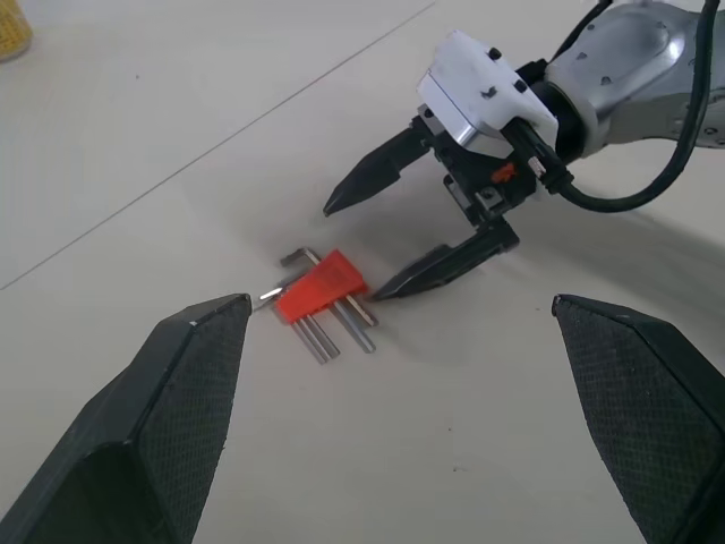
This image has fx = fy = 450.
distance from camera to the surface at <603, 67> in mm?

The distance from the camera to the surface at <603, 67> is 201 millimeters.

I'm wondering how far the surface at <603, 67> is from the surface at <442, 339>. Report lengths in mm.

Straight-line distance, the surface at <442, 339> to the surface at <603, 67>: 147 millimeters.

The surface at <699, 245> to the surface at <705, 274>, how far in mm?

The actual distance between the surface at <699, 245> and the surface at <705, 274> is close to 23 millimeters.

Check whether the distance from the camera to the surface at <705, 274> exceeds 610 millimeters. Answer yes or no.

no

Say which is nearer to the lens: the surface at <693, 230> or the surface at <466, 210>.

Comparing the surface at <693, 230> and the surface at <466, 210>, the smaller distance from the camera belongs to the surface at <466, 210>.

